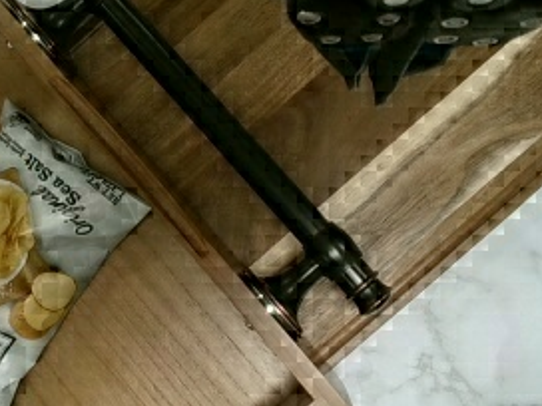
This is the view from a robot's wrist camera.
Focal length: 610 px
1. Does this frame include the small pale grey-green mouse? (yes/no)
No.
2. Give me the range from the camera to the surface at (x=238, y=108). [m] Digits only.
0.451
3. Locate the black bar handle and estimate the distance from the camera (m).
(x=218, y=134), 0.380 metres
4. Depth reading at the surface at (x=228, y=144), in m? Digits only.
0.379
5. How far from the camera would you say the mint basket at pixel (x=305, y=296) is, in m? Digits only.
Not found.
6. Locate the dark wooden tray with one point.
(x=517, y=114)
